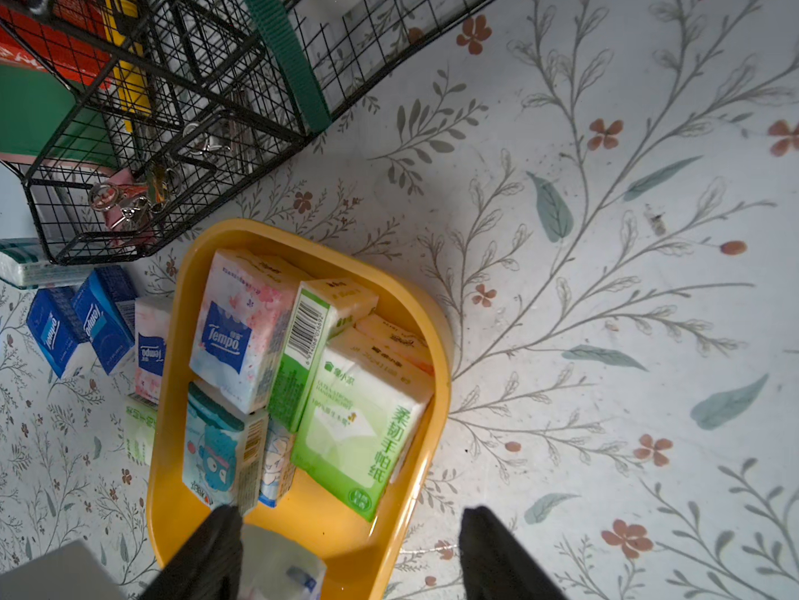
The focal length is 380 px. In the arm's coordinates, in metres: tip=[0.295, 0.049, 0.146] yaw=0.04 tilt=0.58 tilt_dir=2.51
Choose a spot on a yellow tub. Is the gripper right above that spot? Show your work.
Yellow tub: at (358, 547)
Where the gripper would land: (439, 414)
Error right in the image ≈ -0.070 m
Error up in the image ≈ -0.124 m
Image right, in the arm's axes = (cos(yaw), sin(yaw)) = (cos(0.04), sin(0.04)) = (0.999, 0.040)
Image up, in the arm's axes = (-sin(yaw), cos(yaw)) = (-0.040, 0.999)
Move = error right * image right + error up * image up = -0.070 * (0.999, 0.040) + (-0.124) * (-0.040, 0.999) = (-0.065, -0.127) m
Target = tip + move = (0.295, 0.049) + (-0.065, -0.127) = (0.230, -0.078) m
Length of the move = sqrt((-0.065)^2 + (-0.127)^2) = 0.143 m
Lined up (within 0.02 m)? 0.143 >= 0.02, so no
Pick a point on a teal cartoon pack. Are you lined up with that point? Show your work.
Teal cartoon pack: at (223, 439)
Where the gripper would land: (439, 414)
Error right in the image ≈ -0.125 m
Error up in the image ≈ -0.035 m
Image right, in the arm's axes = (cos(yaw), sin(yaw)) = (cos(0.04), sin(0.04)) = (0.999, 0.040)
Image up, in the arm's axes = (-sin(yaw), cos(yaw)) = (-0.040, 0.999)
Move = error right * image right + error up * image up = -0.125 * (0.999, 0.040) + (-0.035) * (-0.040, 0.999) = (-0.123, -0.040) m
Target = tip + move = (0.295, 0.049) + (-0.123, -0.040) = (0.172, 0.009) m
Length of the move = sqrt((-0.123)^2 + (-0.040)^2) = 0.129 m
Lined up (within 0.02 m)? 0.129 >= 0.02, so no
